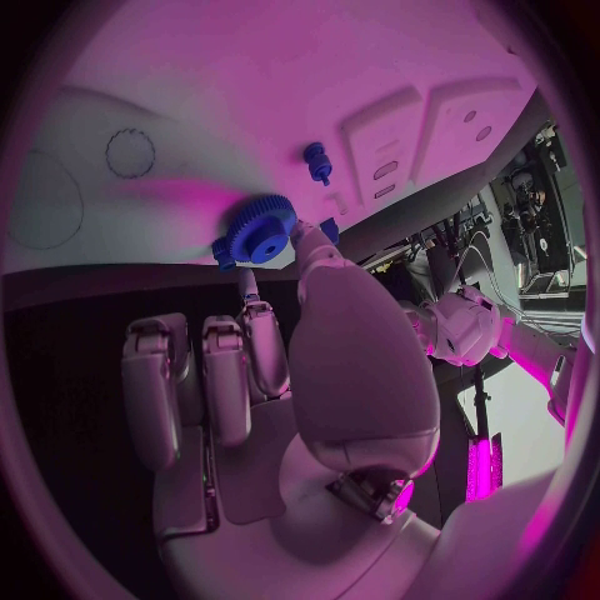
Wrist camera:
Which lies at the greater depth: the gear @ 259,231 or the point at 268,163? gear @ 259,231
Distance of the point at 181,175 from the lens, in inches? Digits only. 2.6
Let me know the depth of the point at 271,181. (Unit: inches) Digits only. 4.1
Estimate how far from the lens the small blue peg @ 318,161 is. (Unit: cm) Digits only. 8.6
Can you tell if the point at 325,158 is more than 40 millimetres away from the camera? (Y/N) Y.
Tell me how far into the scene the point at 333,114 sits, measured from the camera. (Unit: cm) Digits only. 6.8
